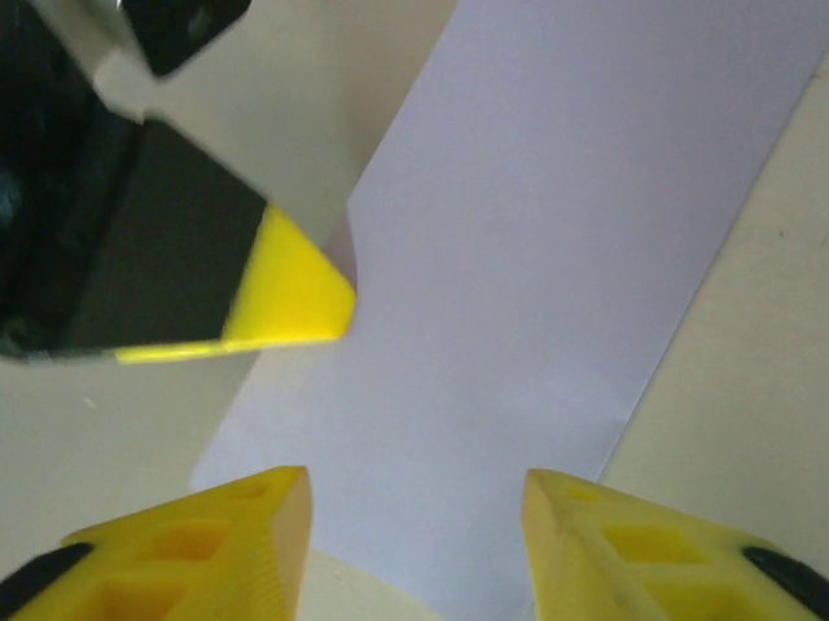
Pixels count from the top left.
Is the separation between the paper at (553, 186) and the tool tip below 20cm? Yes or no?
yes
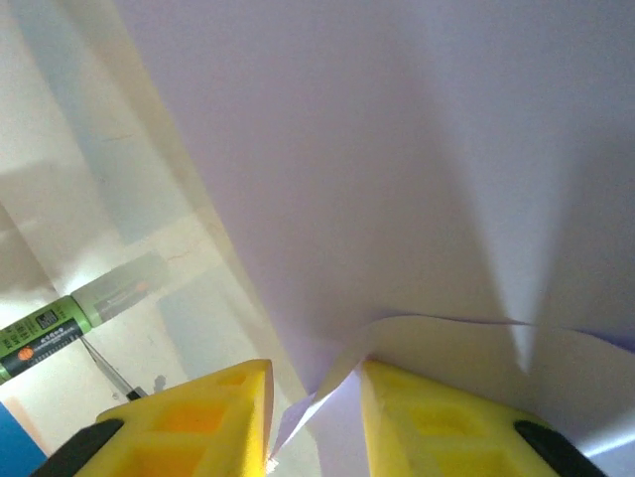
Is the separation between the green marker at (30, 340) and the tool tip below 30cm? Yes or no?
no
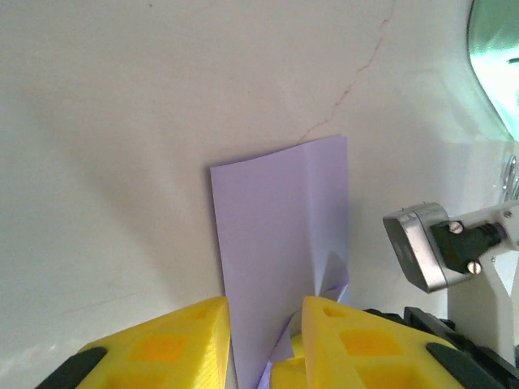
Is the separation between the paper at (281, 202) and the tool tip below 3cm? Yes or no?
no
